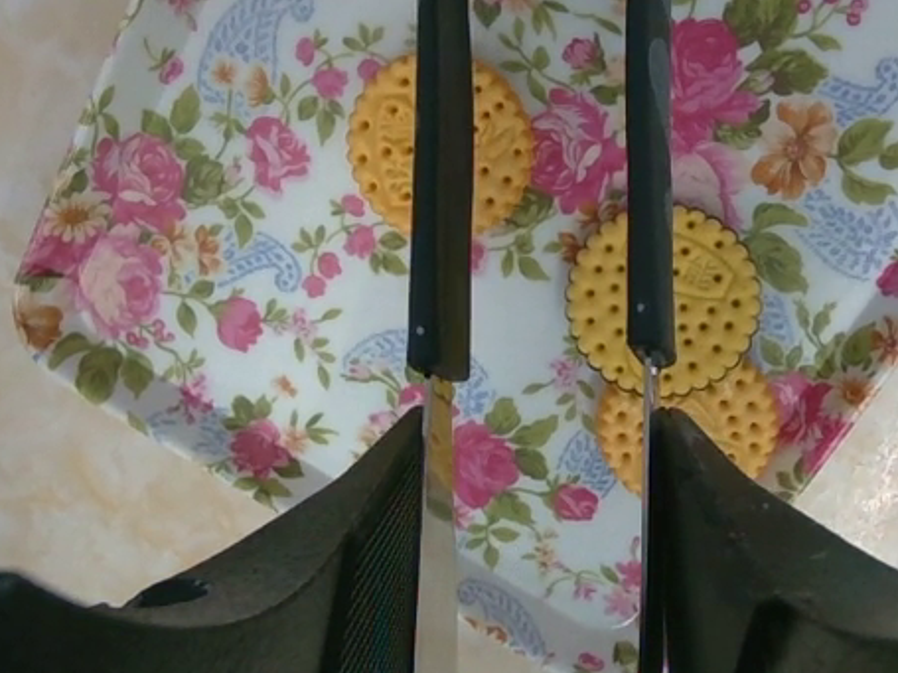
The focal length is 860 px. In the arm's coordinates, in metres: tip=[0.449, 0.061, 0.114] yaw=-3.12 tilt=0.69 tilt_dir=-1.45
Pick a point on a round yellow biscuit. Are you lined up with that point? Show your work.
Round yellow biscuit: at (381, 113)
Spot straight below the gripper: (567, 341)
Gap right in the picture ≈ -0.048 m
Gap up in the picture ≈ 0.058 m
Picture right, in the arm's axes = (cos(yaw), sin(yaw)) = (cos(-3.12), sin(-3.12)) = (-1.000, -0.022)
Picture up, in the arm's axes = (-sin(yaw), cos(yaw)) = (0.022, -1.000)
Move = gap right × picture right + gap up × picture up = -0.048 × (-1.000, -0.022) + 0.058 × (0.022, -1.000) = (0.049, -0.057) m
Target = tip + move = (0.449, 0.061) + (0.049, -0.057) = (0.498, 0.004) m
Length of the move = √(0.049² + (-0.057)²) = 0.075 m
Lined up (within 0.02 m)? 0.075 ≥ 0.02, so no
